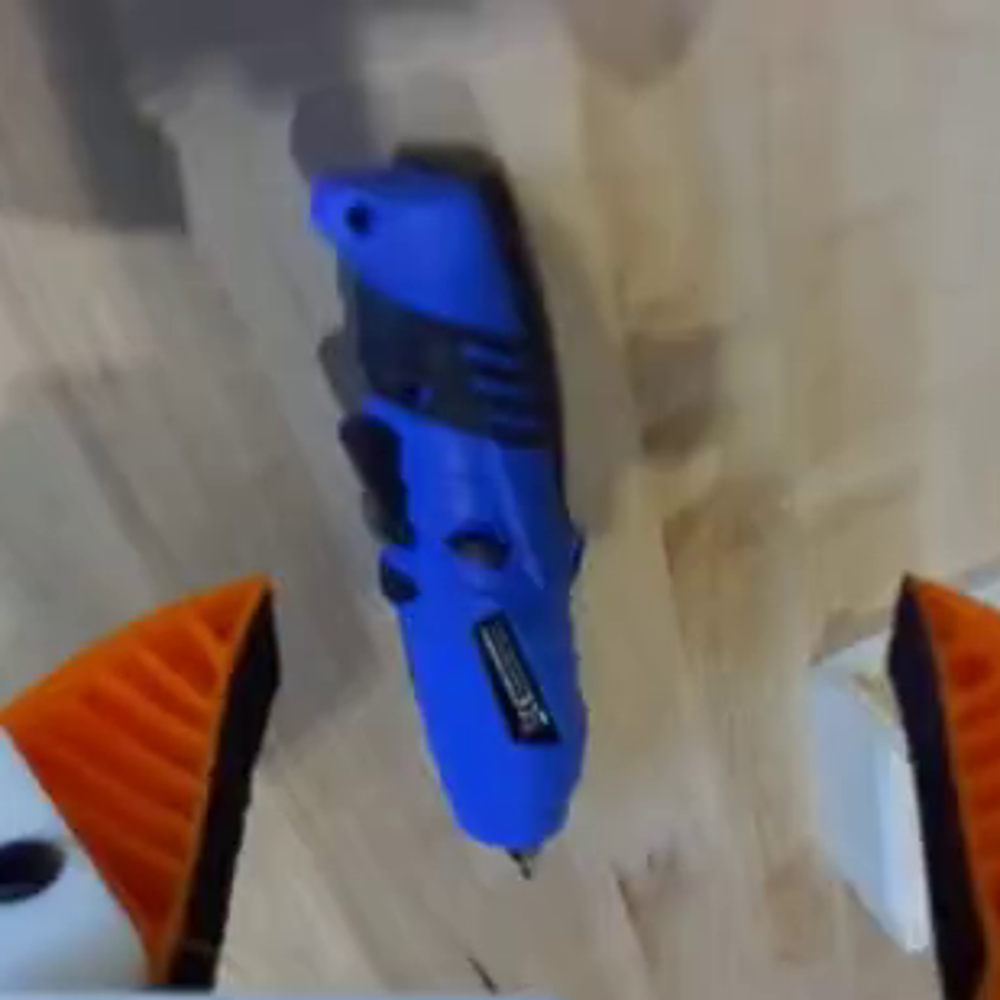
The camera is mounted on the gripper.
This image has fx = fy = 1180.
Operator: Can you estimate how wide the screwdriver actually is?
Robot: I'd say 1.9 inches.
Operator: What depth would a depth sensor at the camera report for the screwdriver?
Robot: The depth is 11.0 inches.
